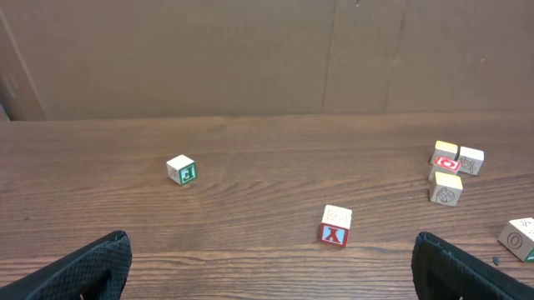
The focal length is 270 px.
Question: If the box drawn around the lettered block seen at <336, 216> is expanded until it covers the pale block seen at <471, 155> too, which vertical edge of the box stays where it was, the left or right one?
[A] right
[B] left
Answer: B

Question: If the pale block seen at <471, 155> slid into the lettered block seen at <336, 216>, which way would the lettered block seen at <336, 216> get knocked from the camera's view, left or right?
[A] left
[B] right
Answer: A

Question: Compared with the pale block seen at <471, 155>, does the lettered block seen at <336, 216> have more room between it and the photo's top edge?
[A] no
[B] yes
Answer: B

